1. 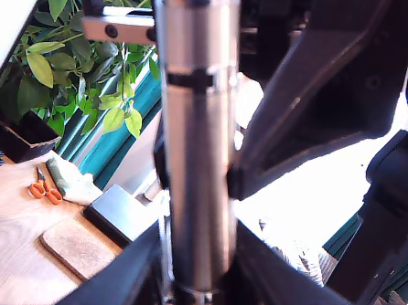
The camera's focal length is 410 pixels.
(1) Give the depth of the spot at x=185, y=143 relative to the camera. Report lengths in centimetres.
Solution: Approx. 9.1 centimeters.
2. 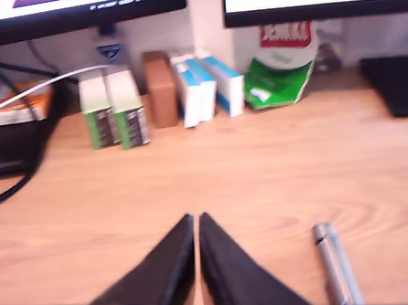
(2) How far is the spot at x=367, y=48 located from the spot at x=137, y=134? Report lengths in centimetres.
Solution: Approx. 37.5 centimeters.
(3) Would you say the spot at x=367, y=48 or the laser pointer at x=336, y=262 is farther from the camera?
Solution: The spot at x=367, y=48.
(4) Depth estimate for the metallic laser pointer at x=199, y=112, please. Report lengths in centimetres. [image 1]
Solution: Approx. 8.7 centimeters.
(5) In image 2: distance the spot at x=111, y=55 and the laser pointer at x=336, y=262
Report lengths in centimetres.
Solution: Approx. 44.4 centimeters.
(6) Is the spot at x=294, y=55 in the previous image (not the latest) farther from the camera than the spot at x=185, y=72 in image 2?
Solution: No.
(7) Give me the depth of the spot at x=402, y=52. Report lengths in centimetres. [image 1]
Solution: Approx. 13.5 centimeters.
